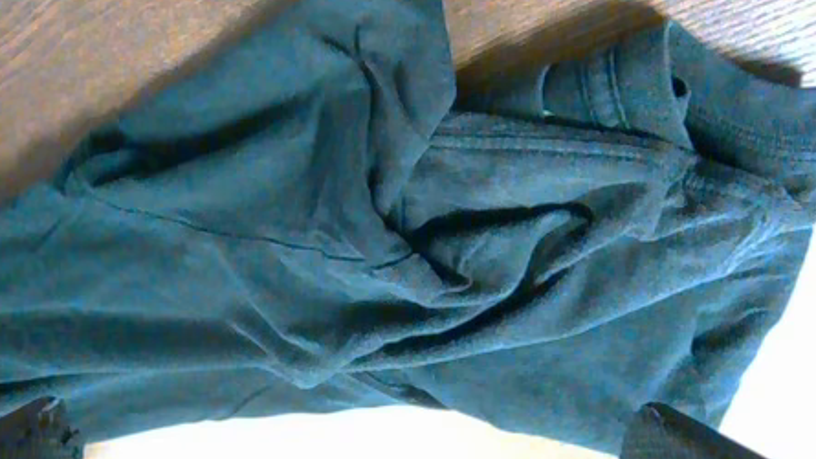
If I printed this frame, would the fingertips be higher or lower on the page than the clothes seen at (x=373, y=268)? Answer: The fingertips are lower in the frame.
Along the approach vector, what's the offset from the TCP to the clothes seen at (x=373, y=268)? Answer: It's 0.123 m.
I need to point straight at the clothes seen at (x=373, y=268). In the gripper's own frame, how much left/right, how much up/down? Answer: It's 0.008 m to the right and 0.041 m down.
